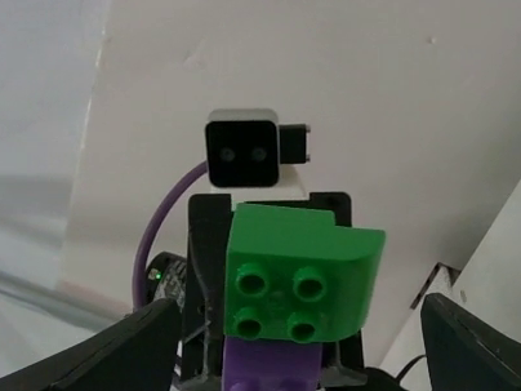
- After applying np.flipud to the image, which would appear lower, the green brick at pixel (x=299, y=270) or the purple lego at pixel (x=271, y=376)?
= the green brick
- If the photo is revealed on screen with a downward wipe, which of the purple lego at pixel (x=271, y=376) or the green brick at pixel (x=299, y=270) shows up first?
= the green brick
